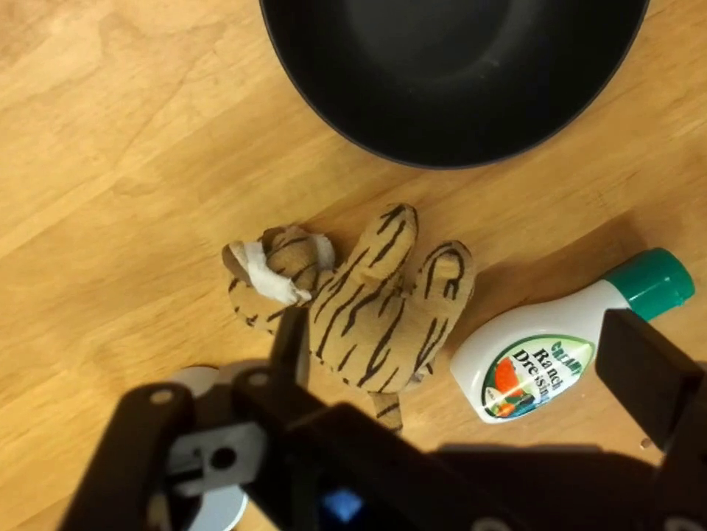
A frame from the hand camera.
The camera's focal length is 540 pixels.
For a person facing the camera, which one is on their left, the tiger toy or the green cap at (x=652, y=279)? the green cap
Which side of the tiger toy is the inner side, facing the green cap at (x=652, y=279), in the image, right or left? right
